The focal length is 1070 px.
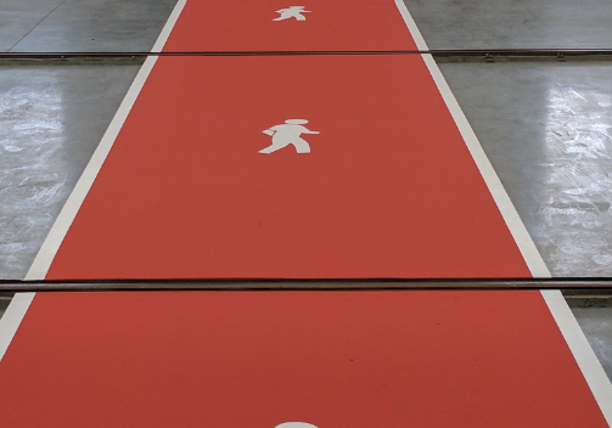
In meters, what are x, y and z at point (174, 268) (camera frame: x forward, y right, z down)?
(5.26, -0.65, 0.27)

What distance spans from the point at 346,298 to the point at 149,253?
1113 millimetres

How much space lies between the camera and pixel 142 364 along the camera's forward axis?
438cm

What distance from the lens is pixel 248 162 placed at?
22.3ft

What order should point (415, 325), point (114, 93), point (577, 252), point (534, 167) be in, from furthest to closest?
point (114, 93) > point (534, 167) > point (577, 252) > point (415, 325)

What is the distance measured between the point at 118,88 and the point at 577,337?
16.5 ft

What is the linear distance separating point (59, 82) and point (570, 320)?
5404 millimetres

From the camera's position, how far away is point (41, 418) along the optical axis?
398 centimetres

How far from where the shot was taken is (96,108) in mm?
8059

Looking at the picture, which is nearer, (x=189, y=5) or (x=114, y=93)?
(x=114, y=93)

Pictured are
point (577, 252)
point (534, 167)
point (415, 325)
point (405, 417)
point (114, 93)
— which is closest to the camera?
point (405, 417)

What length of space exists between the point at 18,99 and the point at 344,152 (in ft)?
9.48

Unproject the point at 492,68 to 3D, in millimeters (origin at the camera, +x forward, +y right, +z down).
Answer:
(9186, 1574, -1224)

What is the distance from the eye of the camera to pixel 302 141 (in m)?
7.16

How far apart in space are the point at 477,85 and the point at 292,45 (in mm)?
1963

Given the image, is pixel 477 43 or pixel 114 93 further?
pixel 477 43

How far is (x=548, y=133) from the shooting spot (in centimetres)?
752

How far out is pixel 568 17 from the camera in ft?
36.4

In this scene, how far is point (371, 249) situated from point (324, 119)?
7.69 ft

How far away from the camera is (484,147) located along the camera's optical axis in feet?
23.5

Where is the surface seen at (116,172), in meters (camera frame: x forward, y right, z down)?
(6.66, -1.18, -0.26)

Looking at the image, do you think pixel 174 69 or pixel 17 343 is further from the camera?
pixel 174 69

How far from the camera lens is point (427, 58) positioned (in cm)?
943
